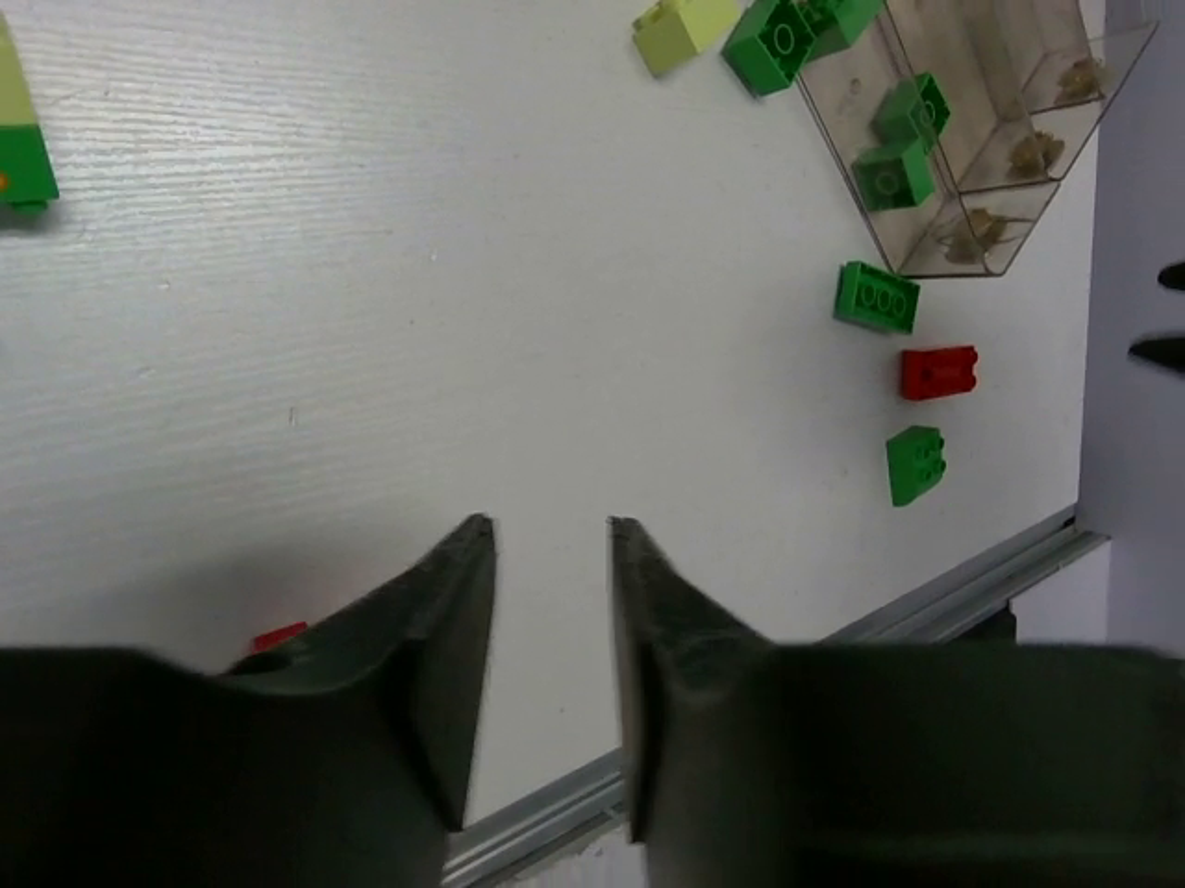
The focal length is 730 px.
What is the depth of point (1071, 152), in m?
0.433
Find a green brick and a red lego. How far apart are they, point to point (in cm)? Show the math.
Green brick: at (874, 296), depth ≈ 42.9 cm
Red lego: at (939, 370), depth ≈ 46.3 cm
Difference in the image plane ≈ 6.9 cm
Depth difference = 46.3 − 42.9 = 3.4 cm
Straight-line distance = √(difference in the image plane² + depth difference²) = √(6.9² + 3.4²) = 7.7 cm
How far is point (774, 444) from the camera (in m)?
0.413
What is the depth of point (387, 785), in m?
0.066
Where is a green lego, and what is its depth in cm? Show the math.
Location: (915, 452)
Edge pixels: (912, 426), (920, 494)
Apparent size = √((920 − 912)² + (494 − 426)²) = 68 px
Actual size ≈ 4.5 cm
Depth = focal length × actual size / apparent size = 730 × 4.5 / 68 = 48.3 cm
